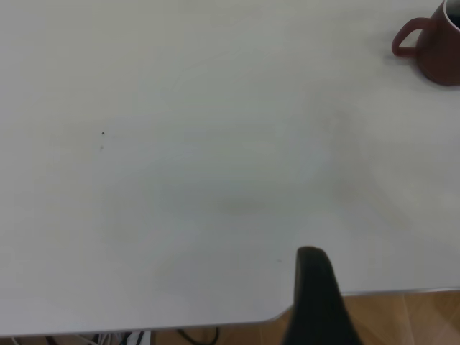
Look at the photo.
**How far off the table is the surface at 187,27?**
Roughly 0.0 centimeters

